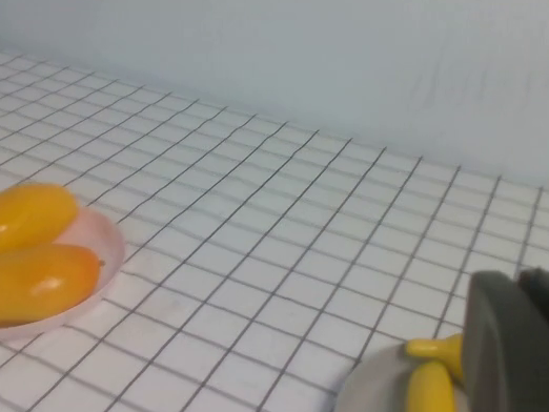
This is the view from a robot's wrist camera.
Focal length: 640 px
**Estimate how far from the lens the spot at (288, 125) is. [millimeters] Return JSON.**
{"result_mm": 896}

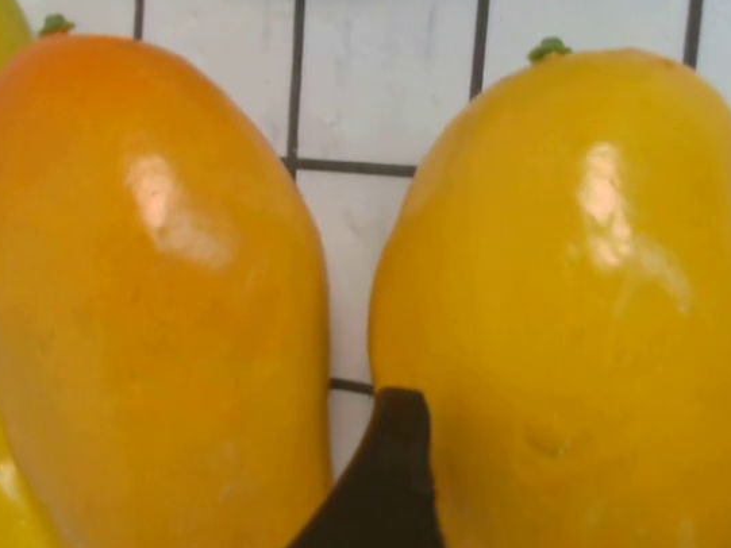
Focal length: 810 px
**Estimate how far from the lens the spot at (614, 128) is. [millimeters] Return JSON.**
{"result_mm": 108}

